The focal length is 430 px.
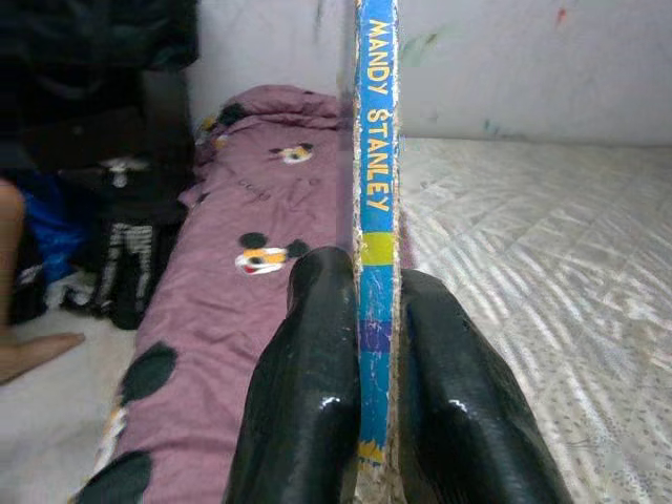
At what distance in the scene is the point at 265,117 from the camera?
4.224 feet

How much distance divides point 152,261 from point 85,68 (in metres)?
0.46

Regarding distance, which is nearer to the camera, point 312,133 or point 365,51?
point 365,51

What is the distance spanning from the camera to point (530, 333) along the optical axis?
648 millimetres

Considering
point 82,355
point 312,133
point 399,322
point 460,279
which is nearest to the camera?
point 399,322

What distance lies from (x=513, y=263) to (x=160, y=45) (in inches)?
34.22

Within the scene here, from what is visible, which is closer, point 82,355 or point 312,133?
point 82,355

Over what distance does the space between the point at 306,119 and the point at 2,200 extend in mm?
785

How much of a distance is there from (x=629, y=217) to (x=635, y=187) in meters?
0.25

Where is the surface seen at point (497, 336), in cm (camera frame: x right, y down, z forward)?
(23.9, 13.0, 64.0)

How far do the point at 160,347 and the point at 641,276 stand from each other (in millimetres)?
844

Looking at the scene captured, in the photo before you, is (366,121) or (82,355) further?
(82,355)

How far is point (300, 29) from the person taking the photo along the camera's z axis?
125.6 cm

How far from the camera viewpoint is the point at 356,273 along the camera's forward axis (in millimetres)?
74

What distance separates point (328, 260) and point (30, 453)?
1.08 metres

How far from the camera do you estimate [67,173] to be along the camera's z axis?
1.05 m

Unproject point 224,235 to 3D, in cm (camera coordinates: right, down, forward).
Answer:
(-22.1, -2.8, 82.2)

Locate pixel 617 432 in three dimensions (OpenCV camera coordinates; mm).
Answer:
(338, 220, 511)

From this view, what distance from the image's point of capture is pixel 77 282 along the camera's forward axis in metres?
1.25

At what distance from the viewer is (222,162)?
42.91 inches

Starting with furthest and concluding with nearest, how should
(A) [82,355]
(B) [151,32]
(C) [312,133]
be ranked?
(C) [312,133] → (A) [82,355] → (B) [151,32]

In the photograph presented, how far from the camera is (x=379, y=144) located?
80mm

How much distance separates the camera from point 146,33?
0.89 meters
